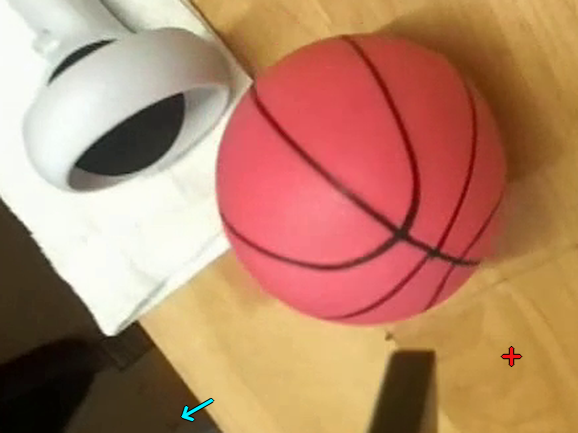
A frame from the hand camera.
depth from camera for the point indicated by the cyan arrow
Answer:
approximately 1060 millimetres
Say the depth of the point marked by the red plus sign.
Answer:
approximately 485 millimetres
